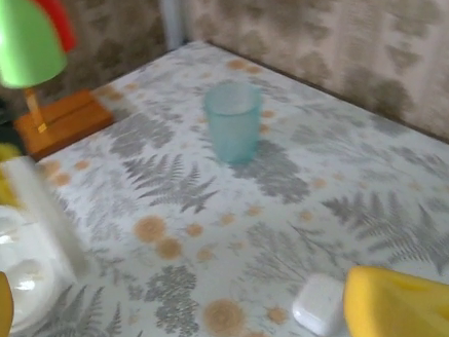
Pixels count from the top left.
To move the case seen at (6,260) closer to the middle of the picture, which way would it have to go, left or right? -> right
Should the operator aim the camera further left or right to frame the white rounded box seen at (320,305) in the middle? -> right
